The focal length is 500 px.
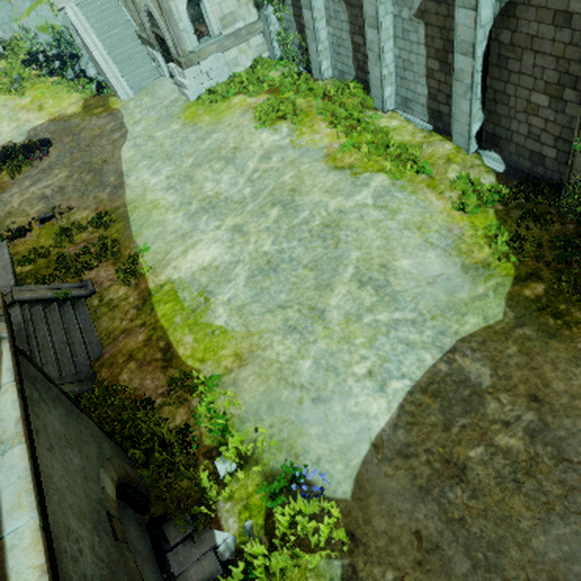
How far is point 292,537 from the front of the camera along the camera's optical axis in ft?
28.6

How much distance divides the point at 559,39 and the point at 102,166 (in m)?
16.1

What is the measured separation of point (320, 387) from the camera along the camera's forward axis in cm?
1065

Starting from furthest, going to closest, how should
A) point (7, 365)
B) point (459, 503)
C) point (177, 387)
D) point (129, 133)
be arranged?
point (129, 133) > point (177, 387) > point (459, 503) > point (7, 365)

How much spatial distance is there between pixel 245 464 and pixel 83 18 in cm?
2373

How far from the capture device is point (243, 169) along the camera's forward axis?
16732 millimetres

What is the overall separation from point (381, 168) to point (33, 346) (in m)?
10.6

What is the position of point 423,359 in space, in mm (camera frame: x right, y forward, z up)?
(2684, 10625, -1346)

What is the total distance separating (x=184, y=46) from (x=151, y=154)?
4.88 metres

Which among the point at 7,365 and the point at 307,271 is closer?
the point at 7,365

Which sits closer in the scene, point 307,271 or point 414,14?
point 307,271

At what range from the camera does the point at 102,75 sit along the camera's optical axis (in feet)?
81.6

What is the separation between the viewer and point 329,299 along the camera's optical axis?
39.1ft

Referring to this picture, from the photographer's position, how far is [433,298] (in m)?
11.6

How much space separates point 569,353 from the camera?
1024 centimetres

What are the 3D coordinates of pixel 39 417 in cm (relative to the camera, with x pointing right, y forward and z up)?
(-348, 693, -172)

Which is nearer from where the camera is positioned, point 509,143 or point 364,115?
point 509,143

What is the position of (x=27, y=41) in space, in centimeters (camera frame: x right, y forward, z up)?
(-1819, 3199, 1722)

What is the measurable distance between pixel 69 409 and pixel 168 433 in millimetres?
2381

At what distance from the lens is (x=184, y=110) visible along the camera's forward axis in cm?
2096

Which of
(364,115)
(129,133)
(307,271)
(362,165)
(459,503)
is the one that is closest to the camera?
(459,503)

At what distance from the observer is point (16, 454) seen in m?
5.25

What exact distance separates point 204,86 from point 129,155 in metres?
4.55
